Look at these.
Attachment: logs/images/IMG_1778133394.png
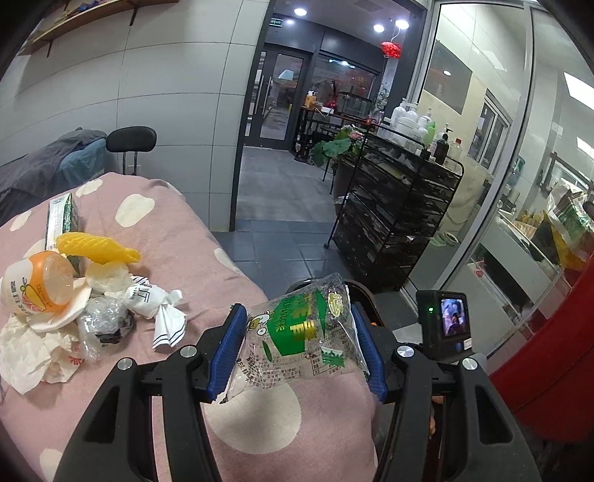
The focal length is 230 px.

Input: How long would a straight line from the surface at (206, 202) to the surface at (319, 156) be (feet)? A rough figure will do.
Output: ~4 ft
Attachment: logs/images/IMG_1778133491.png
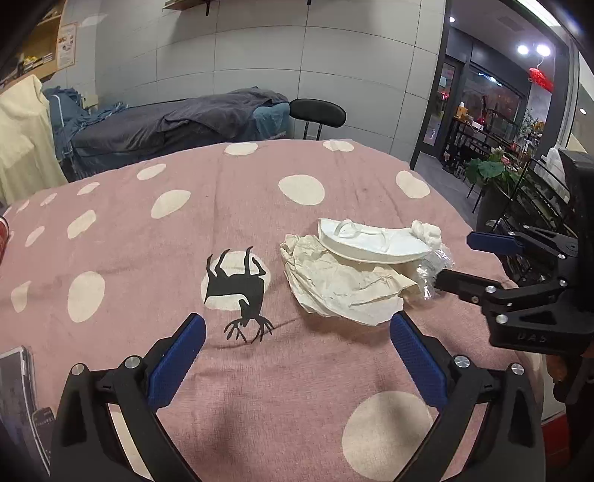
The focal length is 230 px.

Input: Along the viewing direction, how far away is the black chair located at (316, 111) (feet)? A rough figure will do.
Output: ~4 ft
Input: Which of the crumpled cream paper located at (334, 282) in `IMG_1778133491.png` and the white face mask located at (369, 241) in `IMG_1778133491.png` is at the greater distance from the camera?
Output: the white face mask
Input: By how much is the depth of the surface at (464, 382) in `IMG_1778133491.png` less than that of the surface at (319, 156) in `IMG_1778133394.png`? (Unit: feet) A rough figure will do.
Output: 7 ft
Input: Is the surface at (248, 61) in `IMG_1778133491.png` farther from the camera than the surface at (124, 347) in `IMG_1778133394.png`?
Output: yes
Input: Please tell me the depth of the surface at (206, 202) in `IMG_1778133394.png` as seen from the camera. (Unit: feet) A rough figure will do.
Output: ~4 ft
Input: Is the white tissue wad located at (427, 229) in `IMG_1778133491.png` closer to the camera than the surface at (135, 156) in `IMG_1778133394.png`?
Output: yes
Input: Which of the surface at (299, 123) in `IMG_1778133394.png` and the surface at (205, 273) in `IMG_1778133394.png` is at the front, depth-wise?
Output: the surface at (205, 273) in `IMG_1778133394.png`
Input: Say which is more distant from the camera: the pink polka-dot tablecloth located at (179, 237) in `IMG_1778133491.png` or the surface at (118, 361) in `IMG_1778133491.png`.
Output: the pink polka-dot tablecloth located at (179, 237) in `IMG_1778133491.png`
